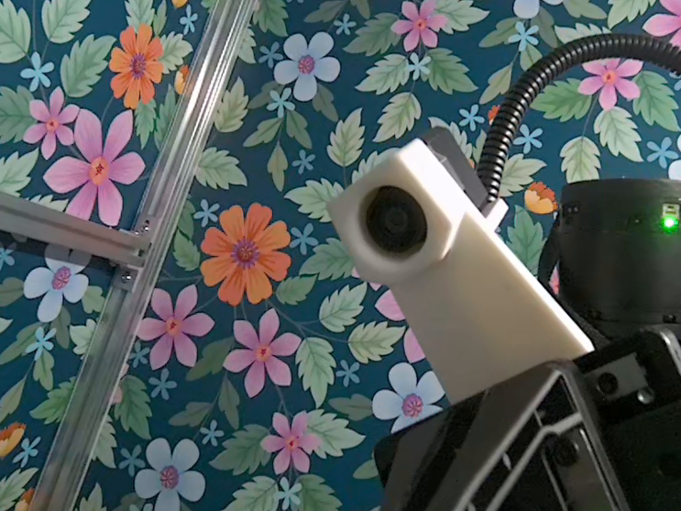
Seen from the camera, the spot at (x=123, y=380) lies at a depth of 80 centimetres.
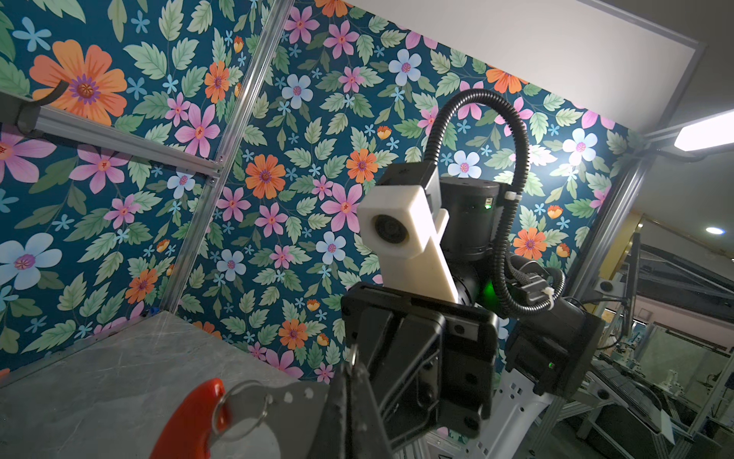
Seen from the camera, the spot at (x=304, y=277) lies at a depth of 75 centimetres.
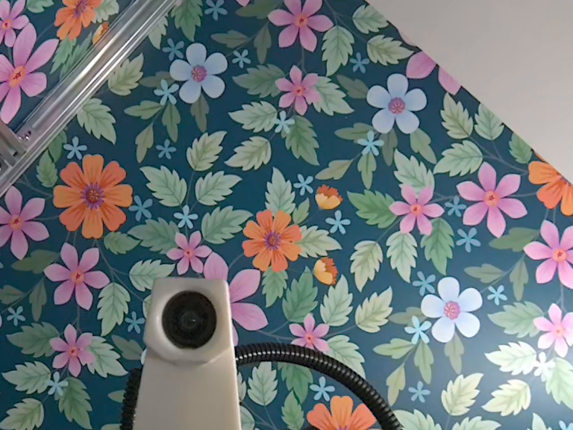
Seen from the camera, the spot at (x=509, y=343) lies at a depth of 81 centimetres.
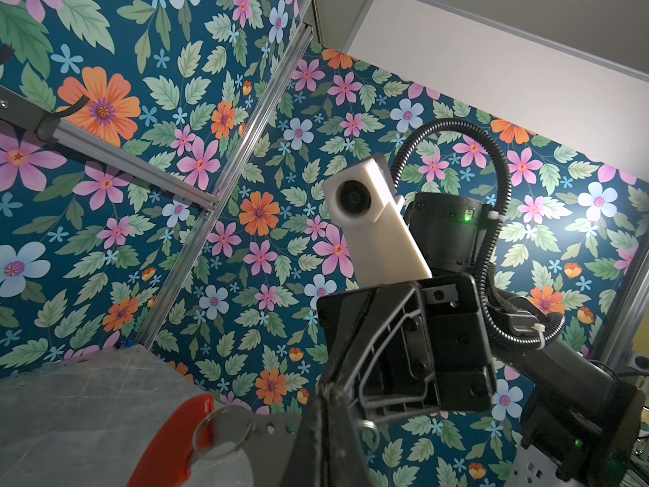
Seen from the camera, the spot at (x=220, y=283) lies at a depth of 76 centimetres.
